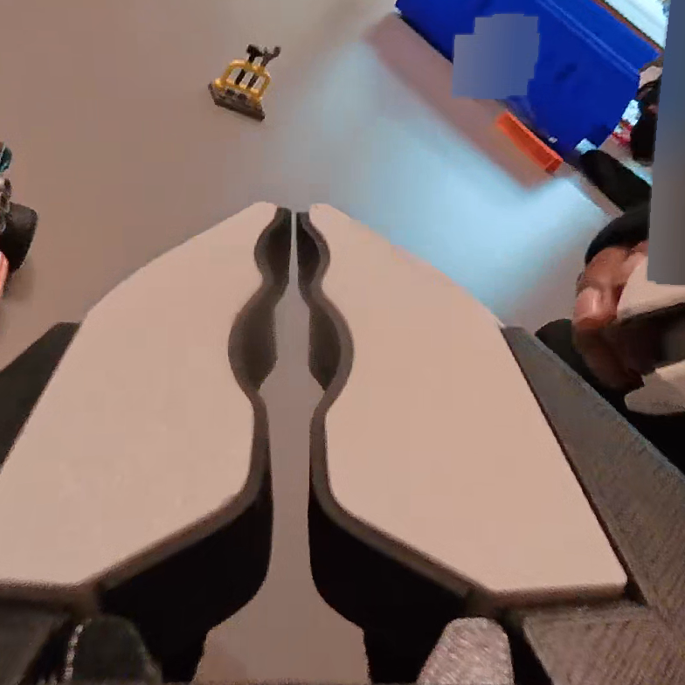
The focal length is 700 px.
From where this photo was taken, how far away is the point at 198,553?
It's roughly 69 millimetres from the lens.
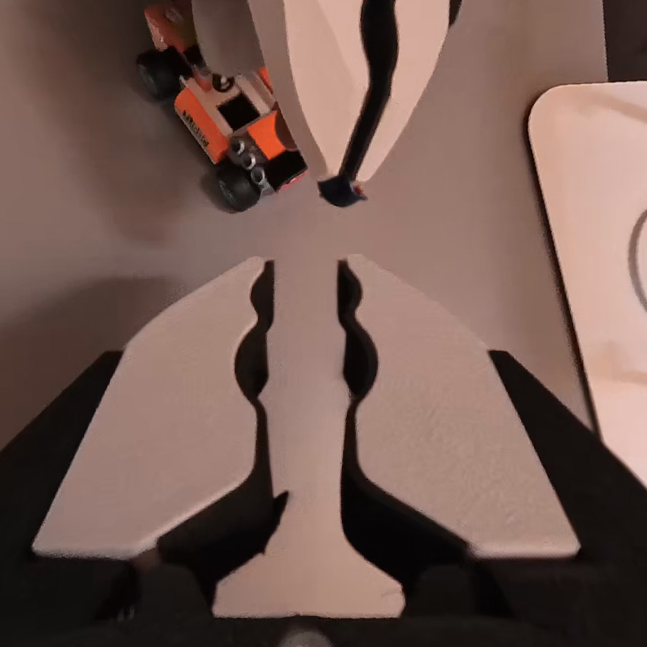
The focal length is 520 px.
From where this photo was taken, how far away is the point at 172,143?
It's roughly 240 millimetres from the lens.
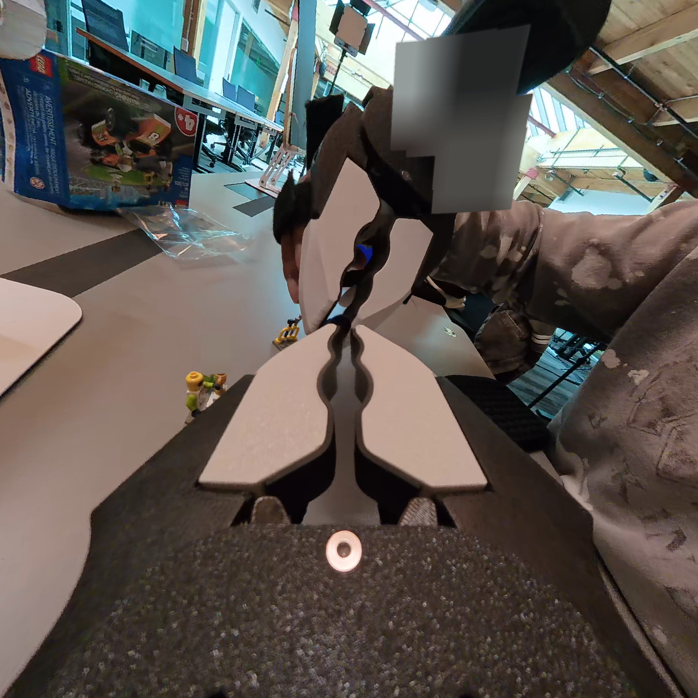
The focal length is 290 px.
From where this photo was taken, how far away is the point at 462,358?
It's roughly 556 millimetres from the lens.
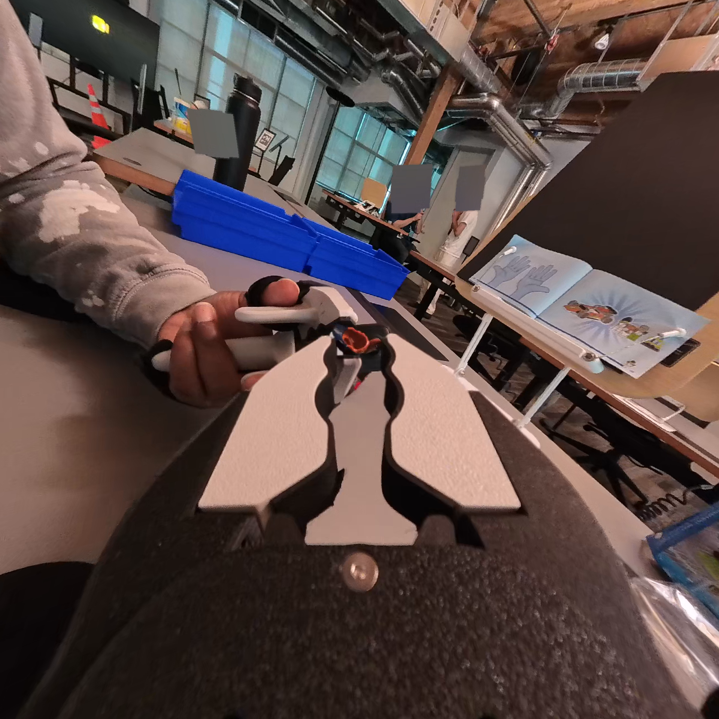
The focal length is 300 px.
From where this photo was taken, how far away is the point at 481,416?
It's roughly 85 millimetres from the lens.
